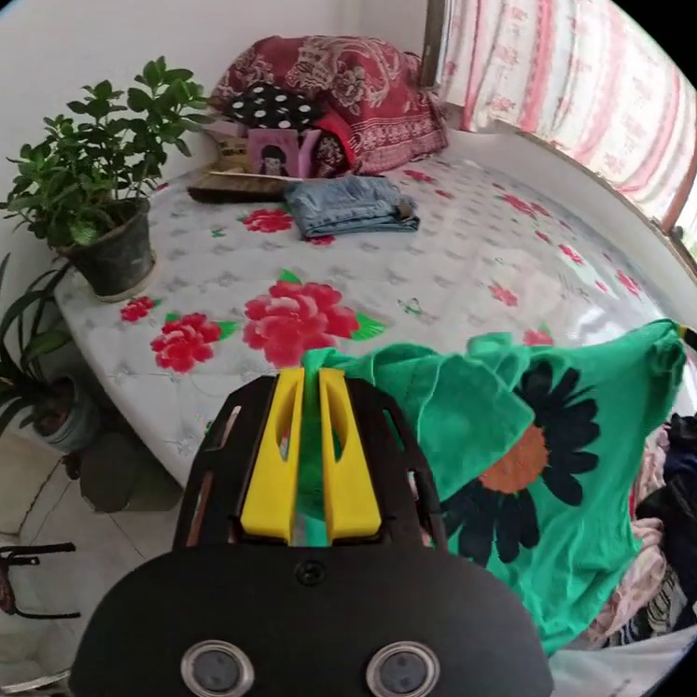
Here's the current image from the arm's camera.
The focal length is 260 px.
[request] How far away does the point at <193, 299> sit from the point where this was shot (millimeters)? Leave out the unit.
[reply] 515
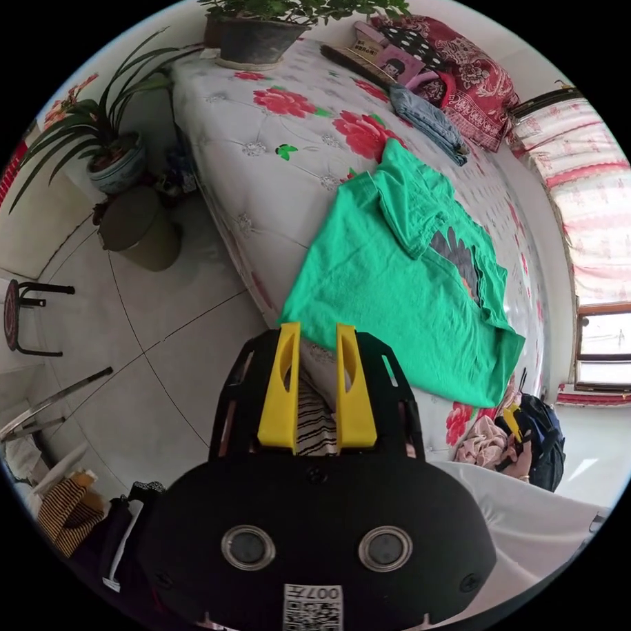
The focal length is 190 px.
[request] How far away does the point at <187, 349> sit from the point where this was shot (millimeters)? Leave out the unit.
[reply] 945
